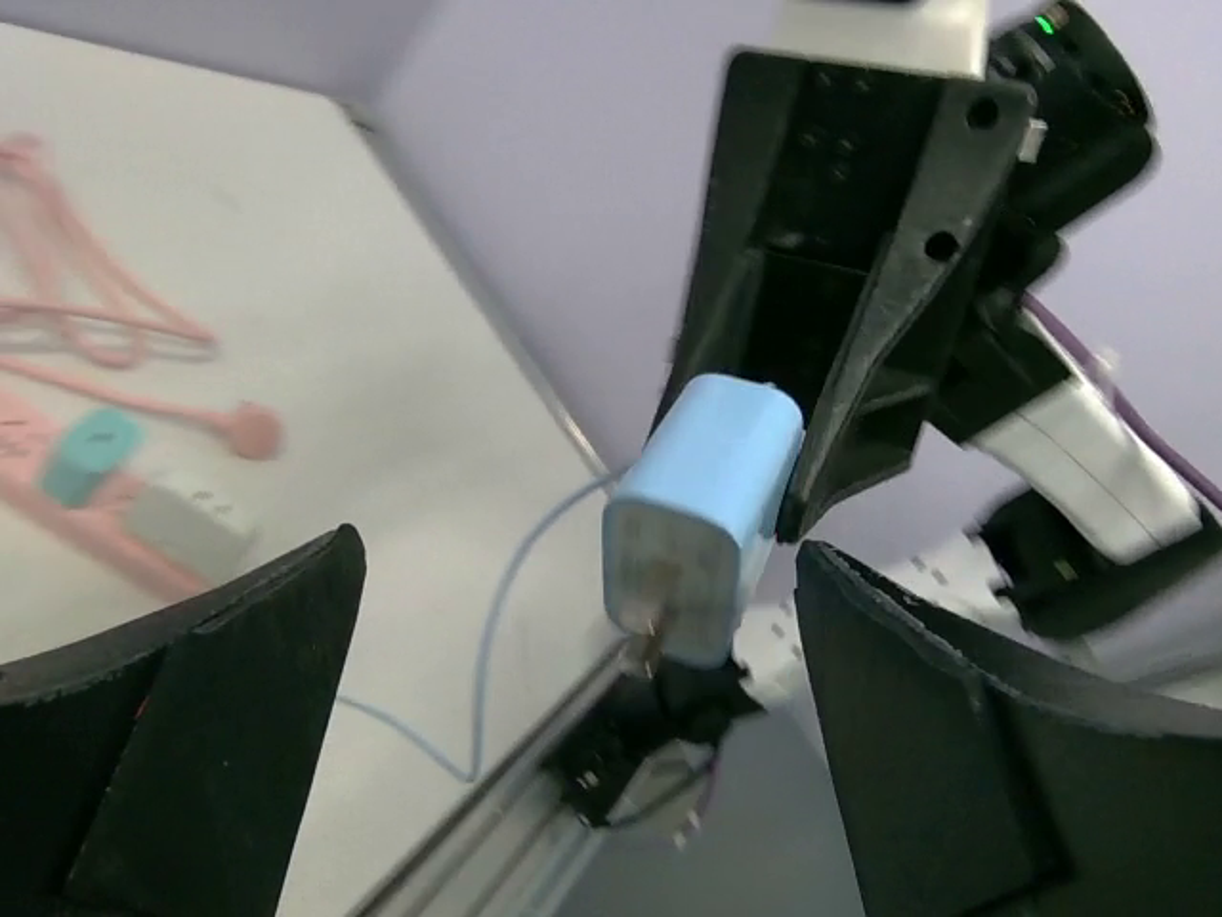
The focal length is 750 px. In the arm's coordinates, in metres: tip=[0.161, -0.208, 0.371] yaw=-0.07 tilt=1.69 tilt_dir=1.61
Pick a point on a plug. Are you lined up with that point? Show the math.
Plug: pixel (690, 516)
Going straight down, the gripper lands: below the image
Error right in the image ≈ 0.015 m
Error up in the image ≈ 0.007 m
Image right, in the arm's axes = (cos(yaw), sin(yaw)) = (cos(-0.07), sin(-0.07)) = (0.998, -0.070)
Image up, in the arm's axes = (-sin(yaw), cos(yaw)) = (0.070, 0.998)
Move = error right × image right + error up × image up = 0.015 × (0.998, -0.070) + 0.007 × (0.070, 0.998) = (0.015, 0.006) m
New position = tip + move = (0.161, -0.208) + (0.015, 0.006) = (0.176, -0.202) m
Length of the move = √(0.015² + 0.006²) = 0.016 m
Lined up (within 0.02 m)? 0.016 < 0.02, so yes
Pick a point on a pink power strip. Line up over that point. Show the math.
Pink power strip: pixel (96, 530)
Going straight down, the gripper lands: below the image
Error right in the image ≈ -0.074 m
Error up in the image ≈ 0.181 m
Image right, in the arm's axes = (cos(yaw), sin(yaw)) = (cos(-0.07), sin(-0.07)) = (0.998, -0.070)
Image up, in the arm's axes = (-sin(yaw), cos(yaw)) = (0.070, 0.998)
Move = error right × image right + error up × image up = -0.074 × (0.998, -0.070) + 0.181 × (0.070, 0.998) = (-0.061, 0.186) m
New position = tip + move = (0.161, -0.208) + (-0.061, 0.186) = (0.100, -0.022) m
Length of the move = √((-0.061)² + 0.186²) = 0.196 m
Lined up already (within 0.02 m)? 0.196 ≥ 0.02, so no
